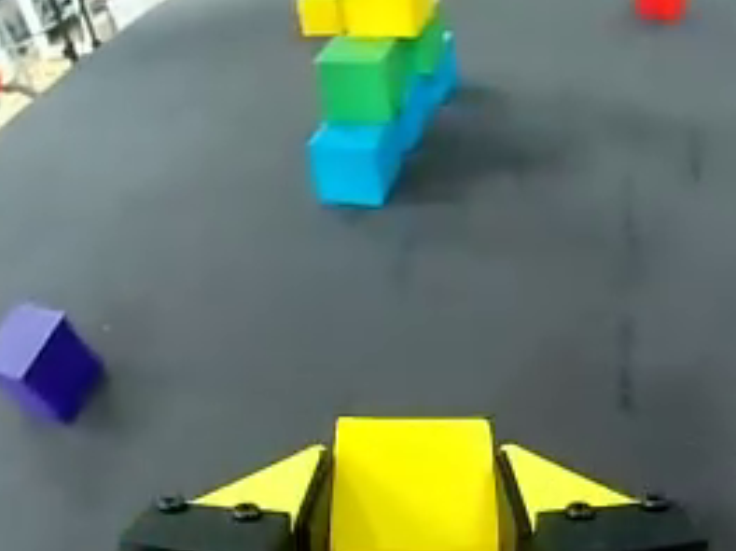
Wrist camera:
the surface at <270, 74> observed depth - 36.5 centimeters
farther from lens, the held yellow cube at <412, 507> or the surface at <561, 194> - The surface at <561, 194>
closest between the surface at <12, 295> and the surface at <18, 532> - The surface at <18, 532>
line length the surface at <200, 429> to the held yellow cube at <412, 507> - 11.0 centimeters
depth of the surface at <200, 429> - 18.5 centimeters
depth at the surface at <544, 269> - 20.6 centimeters
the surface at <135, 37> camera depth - 48.9 centimeters
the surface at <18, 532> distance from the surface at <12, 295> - 13.0 centimeters
